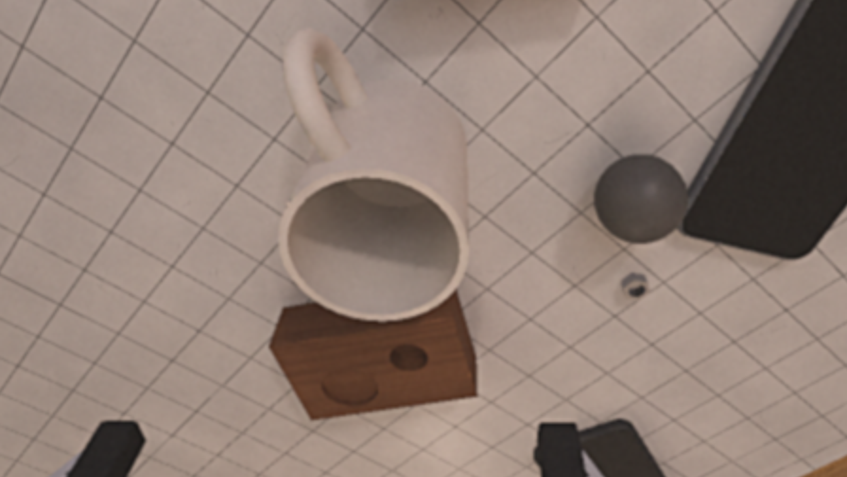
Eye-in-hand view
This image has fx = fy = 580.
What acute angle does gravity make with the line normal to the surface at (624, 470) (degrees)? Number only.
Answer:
0
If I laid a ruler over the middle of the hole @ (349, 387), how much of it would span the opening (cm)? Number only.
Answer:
3.1
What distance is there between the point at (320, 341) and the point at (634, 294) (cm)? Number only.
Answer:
16.5
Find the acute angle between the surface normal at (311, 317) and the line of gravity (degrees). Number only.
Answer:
90
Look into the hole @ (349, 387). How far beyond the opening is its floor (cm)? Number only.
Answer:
0.3
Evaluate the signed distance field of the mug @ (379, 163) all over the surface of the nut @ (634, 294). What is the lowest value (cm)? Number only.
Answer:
10.7
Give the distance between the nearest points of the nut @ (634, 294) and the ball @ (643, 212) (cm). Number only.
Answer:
4.1
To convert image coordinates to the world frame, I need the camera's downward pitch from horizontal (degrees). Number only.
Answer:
54
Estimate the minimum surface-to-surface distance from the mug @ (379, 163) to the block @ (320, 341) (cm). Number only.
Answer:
4.9
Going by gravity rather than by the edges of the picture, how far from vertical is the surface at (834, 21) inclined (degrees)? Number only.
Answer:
90
